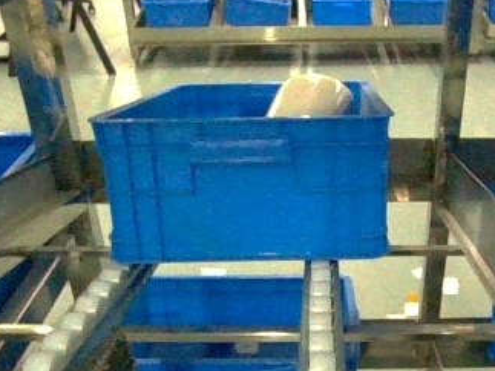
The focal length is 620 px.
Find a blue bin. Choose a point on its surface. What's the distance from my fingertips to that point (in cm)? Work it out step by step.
Where the fingertips would meet: pixel (395, 357), depth ≈ 10.0 cm
Blue bin: pixel (213, 180), depth ≈ 65.3 cm
Ahead = object depth − fingertip depth = 65.3 − 10.0 = 55.3 cm
Right of the fingertips ≈ -14.3 cm
Down from the fingertips ≈ -6.2 cm
Straight-line distance = √(ahead² + right² + down²) = √(55.3² + (-14.3)² + (-6.2)²) = 57.5 cm
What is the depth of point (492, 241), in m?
0.769
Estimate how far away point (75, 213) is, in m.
1.026
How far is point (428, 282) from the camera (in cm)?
121.1
